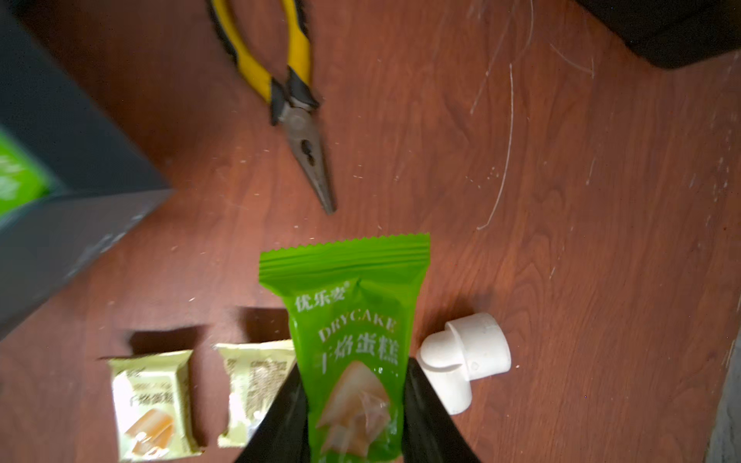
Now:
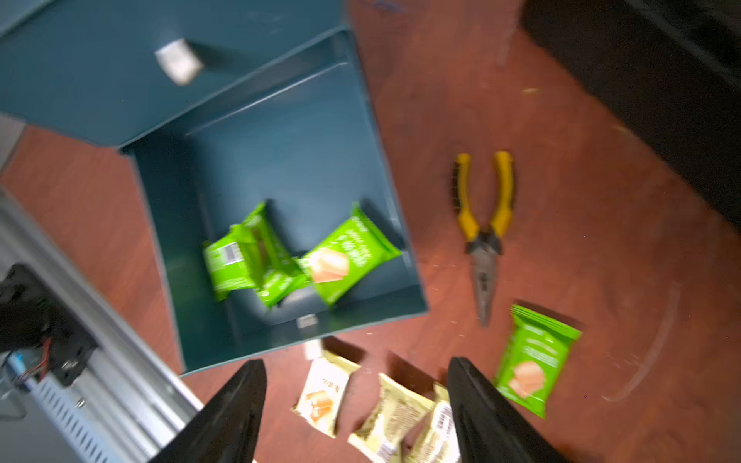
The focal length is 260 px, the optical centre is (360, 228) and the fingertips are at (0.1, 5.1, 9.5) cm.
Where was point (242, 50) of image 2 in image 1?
out of view
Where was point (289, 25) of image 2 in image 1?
out of view
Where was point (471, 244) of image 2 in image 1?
[272, 105]
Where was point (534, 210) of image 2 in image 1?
[341, 28]
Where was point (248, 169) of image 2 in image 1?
out of view
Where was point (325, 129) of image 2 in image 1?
out of view
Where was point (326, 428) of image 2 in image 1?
[179, 452]
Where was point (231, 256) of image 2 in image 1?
out of view
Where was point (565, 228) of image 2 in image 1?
[383, 39]
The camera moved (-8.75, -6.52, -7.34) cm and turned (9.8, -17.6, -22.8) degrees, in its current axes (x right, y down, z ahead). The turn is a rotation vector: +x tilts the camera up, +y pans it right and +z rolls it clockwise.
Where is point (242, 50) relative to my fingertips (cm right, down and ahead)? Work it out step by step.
Match in image 1: out of view, so can't triangulate
Estimated depth ≈ 14.1 cm
Right of the camera ≈ -6.4 cm
Down from the camera ≈ -9.0 cm
From the fingertips = (right, down, depth) - fingertips = (-6.4, -9.0, 14.1) - (0.1, 5.1, 9.5) = (-6.5, -14.1, 4.6) cm
Would closing now pinch that exact spot? no
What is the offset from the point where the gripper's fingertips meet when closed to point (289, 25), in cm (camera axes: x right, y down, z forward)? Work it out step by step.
Match in image 1: out of view, so can't triangulate
Estimated depth ≈ 13.3 cm
Right of the camera ≈ -3.7 cm
Down from the camera ≈ -9.7 cm
From the fingertips = (right, down, depth) - fingertips = (-3.7, -9.7, 13.3) - (0.1, 5.1, 9.5) = (-3.8, -14.8, 3.8) cm
Would closing now pinch that exact spot? no
